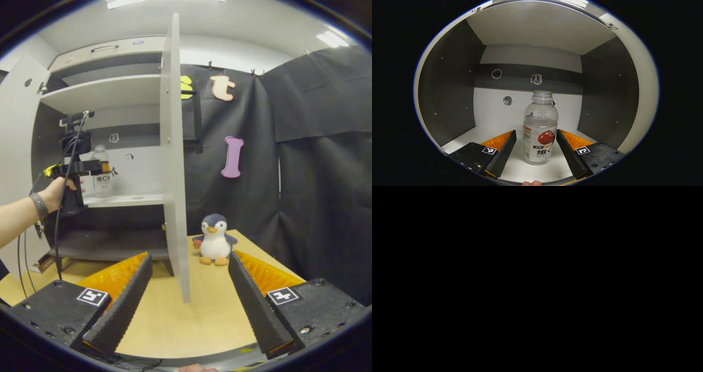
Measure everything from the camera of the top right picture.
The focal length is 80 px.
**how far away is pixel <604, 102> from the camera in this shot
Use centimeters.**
20.6

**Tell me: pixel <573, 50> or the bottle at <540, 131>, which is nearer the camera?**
bottle at <540, 131>

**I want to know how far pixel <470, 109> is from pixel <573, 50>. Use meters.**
0.531

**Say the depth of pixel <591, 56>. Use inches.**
10.4

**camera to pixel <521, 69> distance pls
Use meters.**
0.295

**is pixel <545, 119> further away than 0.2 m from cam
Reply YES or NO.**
NO

